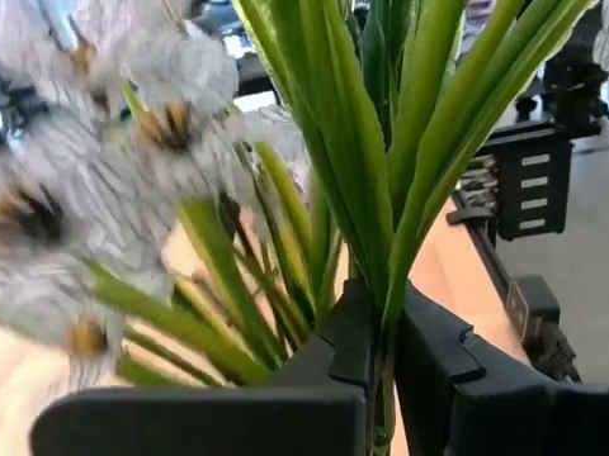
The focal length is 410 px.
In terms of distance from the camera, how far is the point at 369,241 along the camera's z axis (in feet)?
0.31

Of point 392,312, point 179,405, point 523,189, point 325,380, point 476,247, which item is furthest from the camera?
point 523,189

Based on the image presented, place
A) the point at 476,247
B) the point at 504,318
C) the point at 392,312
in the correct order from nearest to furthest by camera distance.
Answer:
the point at 392,312 → the point at 504,318 → the point at 476,247

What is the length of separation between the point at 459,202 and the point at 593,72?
31.3 centimetres

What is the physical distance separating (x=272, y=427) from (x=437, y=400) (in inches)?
1.44

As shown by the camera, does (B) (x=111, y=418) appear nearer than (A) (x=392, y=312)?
Yes

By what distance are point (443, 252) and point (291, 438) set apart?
0.52 meters

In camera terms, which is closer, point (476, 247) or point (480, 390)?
point (480, 390)

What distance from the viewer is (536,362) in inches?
13.77

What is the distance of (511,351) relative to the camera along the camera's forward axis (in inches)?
14.22

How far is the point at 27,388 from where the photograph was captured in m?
0.48

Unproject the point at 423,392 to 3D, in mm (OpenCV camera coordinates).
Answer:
(20, 28, 69)

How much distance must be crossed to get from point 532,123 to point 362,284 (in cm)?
80.5

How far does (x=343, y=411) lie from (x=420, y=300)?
0.06 meters

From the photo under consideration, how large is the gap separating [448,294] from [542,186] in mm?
443

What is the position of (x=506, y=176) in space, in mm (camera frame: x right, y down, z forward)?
(381, -97, 746)

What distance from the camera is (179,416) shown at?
0.116 ft

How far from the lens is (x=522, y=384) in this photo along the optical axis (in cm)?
5.4

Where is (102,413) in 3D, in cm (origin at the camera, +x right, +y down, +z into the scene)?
(-1.7, 1.6, 3.6)

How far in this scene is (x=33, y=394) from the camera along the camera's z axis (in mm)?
469

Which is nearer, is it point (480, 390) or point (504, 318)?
point (480, 390)

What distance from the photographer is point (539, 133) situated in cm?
71.7

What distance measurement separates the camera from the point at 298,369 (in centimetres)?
6.2
